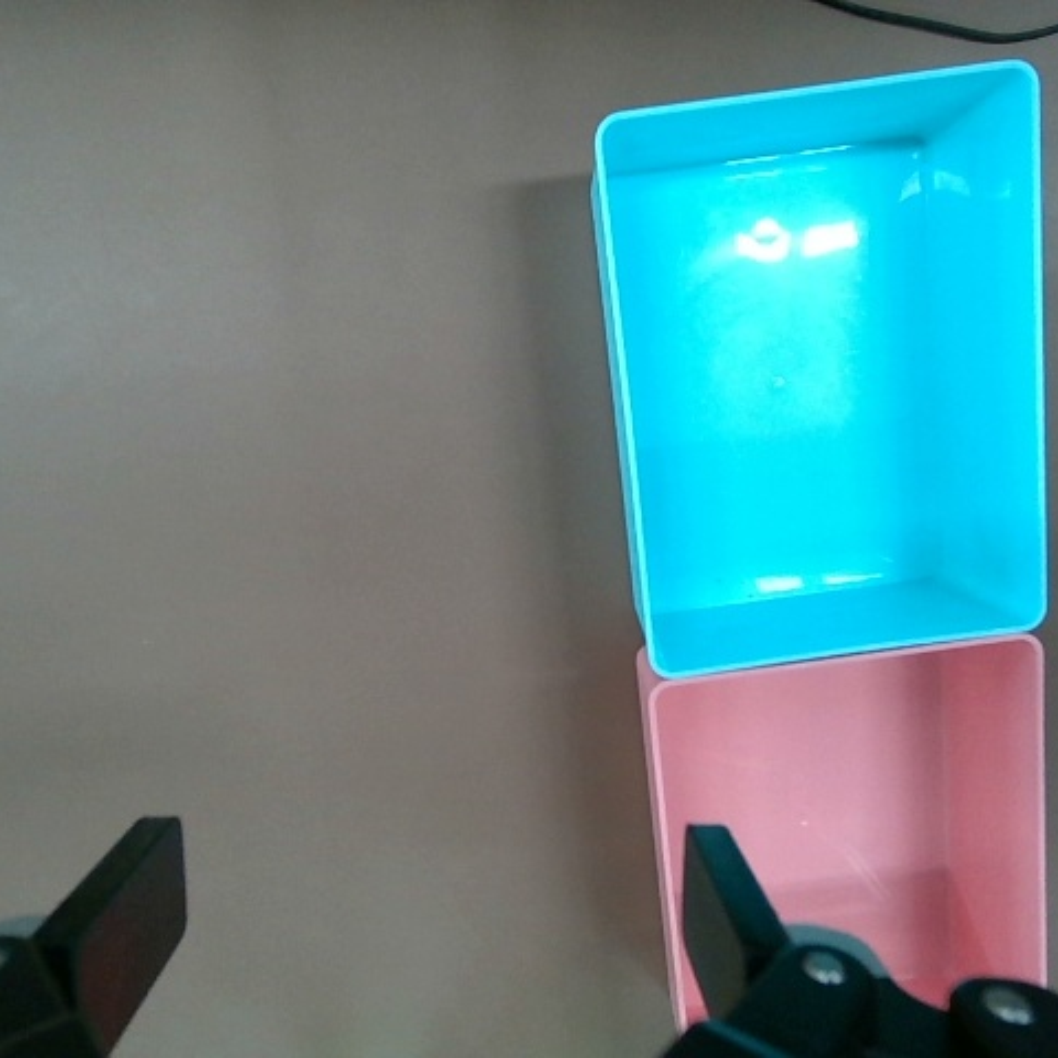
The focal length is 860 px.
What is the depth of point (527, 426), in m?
0.583
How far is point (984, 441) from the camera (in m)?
0.534
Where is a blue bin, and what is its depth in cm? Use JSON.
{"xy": [823, 252], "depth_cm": 56.6}
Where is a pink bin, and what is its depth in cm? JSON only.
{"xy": [876, 781], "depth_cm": 63.0}
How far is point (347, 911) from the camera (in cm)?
64.0
